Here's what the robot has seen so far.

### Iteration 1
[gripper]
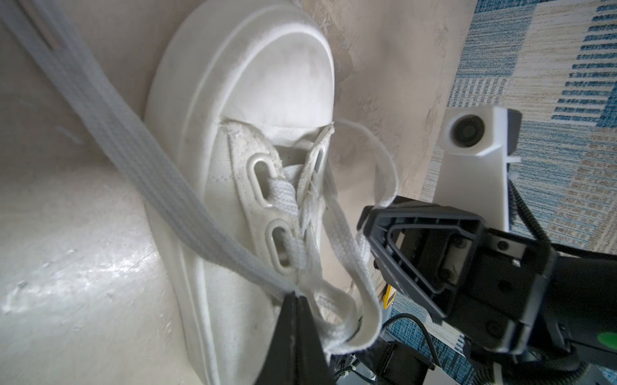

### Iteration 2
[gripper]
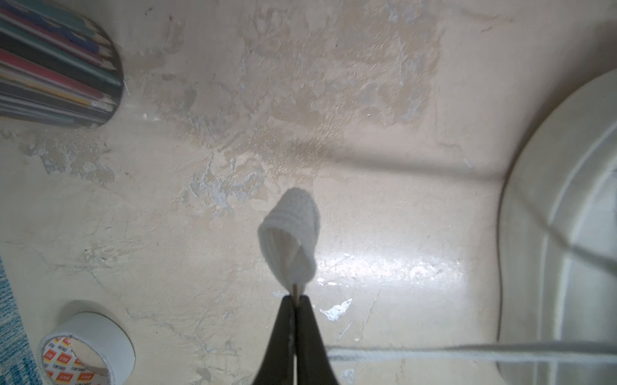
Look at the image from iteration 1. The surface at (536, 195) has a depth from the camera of 47.6 centimetres.
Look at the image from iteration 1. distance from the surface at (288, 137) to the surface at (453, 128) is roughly 13.7 centimetres
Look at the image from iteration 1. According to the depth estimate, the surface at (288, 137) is 10.2 centimetres from the camera.
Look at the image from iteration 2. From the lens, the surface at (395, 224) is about 17.8 centimetres away.
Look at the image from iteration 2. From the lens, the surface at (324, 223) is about 18.4 centimetres away.
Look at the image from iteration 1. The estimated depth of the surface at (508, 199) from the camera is 15.4 centimetres.
